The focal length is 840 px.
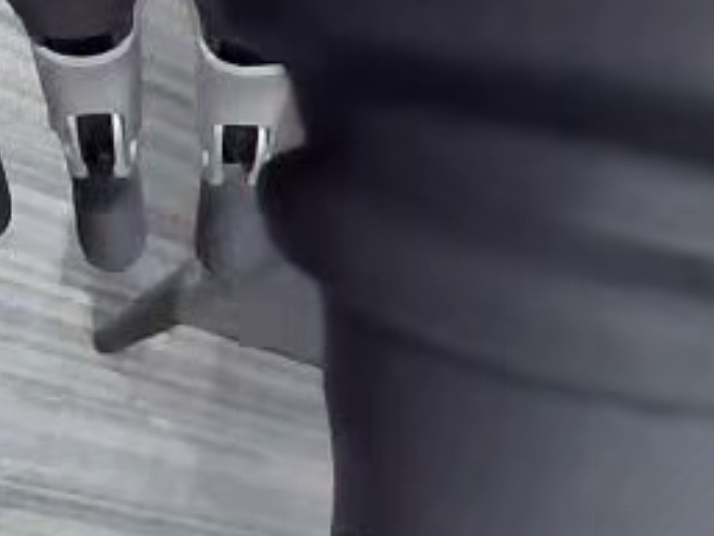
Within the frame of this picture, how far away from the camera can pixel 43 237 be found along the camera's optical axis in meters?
0.65

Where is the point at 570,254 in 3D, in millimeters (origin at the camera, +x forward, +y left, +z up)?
(51, -12, 1)

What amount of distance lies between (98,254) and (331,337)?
15.4 cm

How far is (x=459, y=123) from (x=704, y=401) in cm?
2.3

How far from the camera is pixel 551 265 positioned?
0.167 feet

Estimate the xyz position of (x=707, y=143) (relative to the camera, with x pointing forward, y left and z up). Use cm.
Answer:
(4.8, -1.8, 0.6)

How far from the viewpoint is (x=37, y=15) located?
135mm

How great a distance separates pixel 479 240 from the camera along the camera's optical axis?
0.170ft

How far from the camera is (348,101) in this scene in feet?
0.18

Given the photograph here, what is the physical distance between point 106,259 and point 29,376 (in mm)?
470

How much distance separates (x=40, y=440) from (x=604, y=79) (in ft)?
2.11

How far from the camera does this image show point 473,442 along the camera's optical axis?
0.06m

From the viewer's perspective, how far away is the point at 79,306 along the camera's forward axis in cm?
65.9

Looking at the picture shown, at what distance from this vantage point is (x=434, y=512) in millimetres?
60

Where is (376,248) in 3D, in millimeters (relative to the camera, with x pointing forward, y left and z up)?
(55, -1, 1)

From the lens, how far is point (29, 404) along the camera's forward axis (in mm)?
617

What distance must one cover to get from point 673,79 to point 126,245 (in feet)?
0.57

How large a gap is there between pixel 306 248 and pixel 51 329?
0.63 meters
